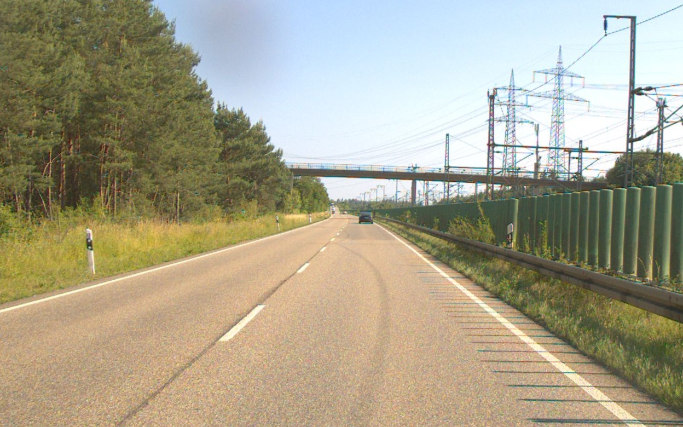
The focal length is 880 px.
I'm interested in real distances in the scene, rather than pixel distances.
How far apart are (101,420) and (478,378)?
3471mm

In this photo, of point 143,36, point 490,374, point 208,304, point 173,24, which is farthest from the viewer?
point 173,24

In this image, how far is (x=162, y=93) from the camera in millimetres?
44829

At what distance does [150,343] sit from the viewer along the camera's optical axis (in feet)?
33.9

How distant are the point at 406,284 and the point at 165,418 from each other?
12.9 metres

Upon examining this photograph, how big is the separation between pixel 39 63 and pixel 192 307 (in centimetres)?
2099

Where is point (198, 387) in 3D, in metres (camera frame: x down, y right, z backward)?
(1.44, -1.23, -7.76)

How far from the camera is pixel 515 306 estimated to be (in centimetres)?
1473

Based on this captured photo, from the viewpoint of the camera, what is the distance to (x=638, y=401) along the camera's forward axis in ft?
23.9

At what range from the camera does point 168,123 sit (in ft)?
134

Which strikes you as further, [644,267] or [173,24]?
[173,24]

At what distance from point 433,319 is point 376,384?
4921 mm

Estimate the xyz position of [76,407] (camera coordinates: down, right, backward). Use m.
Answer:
(1.45, -2.07, -7.07)

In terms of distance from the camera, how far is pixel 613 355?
915 centimetres

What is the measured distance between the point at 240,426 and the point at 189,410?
0.69m

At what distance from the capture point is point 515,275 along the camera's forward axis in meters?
19.5

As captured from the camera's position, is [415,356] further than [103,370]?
Yes

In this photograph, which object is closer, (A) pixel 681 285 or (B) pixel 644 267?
(A) pixel 681 285

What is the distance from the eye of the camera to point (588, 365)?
8.95 m

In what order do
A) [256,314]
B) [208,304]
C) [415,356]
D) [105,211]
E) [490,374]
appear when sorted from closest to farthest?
[490,374] → [415,356] → [256,314] → [208,304] → [105,211]

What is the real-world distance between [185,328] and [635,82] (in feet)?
117

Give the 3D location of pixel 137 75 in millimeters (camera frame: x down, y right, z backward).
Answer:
(-5990, -9275, -40854)

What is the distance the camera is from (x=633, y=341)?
31.4ft
